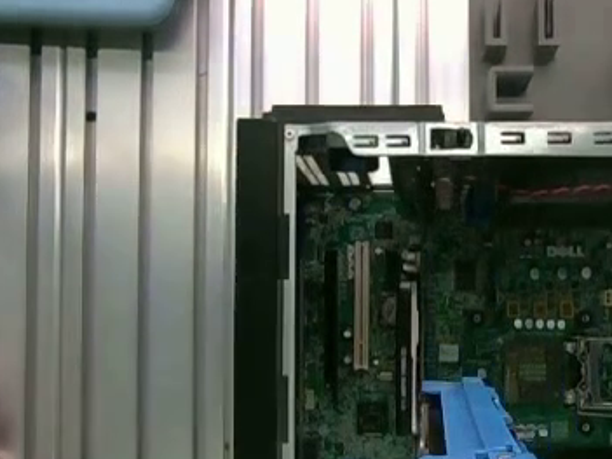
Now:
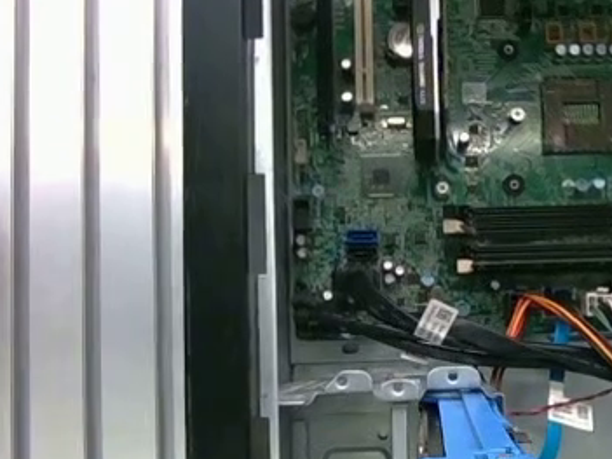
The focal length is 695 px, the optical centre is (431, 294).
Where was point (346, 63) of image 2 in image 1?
[347, 333]
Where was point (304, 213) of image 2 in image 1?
[311, 451]
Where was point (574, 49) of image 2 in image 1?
[528, 323]
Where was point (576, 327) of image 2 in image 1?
out of view
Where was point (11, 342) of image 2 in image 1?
out of view
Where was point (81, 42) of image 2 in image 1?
[135, 289]
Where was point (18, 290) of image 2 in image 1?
out of view
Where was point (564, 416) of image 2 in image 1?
out of view
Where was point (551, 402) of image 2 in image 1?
out of view
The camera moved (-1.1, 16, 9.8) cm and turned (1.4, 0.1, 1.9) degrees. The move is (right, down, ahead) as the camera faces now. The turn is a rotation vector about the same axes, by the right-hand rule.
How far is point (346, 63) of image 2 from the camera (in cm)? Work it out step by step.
In image 1: (347, 333)
Lens distortion: small
With the camera's turn undone = (347, 333) rotated by (-1.4, -0.1, -1.9) degrees = (347, 353)
Shift in y = 353 − 63 = 290 px
Pixels from centre = 353 − 294 = 59 px
Depth = (focal length × move down − pixels from centre × move ahead) ÷ shift = (695 × 16 − 59 × 9.8) ÷ 290 = (11120 − 578.2) ÷ 290 = 10541.8 ÷ 290 = 36.4 cm
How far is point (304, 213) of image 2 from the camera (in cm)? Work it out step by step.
In image 1: (311, 451)
Lens distortion: small
With the camera's turn undone = (311, 451) rotated by (-1.4, -0.1, -1.9) degrees = (315, 473)
Shift in y = 473 − 213 = 260 px
Pixels from centre = 473 − 294 = 179 px
Depth = (focal length × move down − pixels from centre × move ahead) ÷ shift = (695 × 16 − 179 × 9.8) ÷ 260 = (11120 − 1754.2) ÷ 260 = 9365.8 ÷ 260 = 36.0 cm
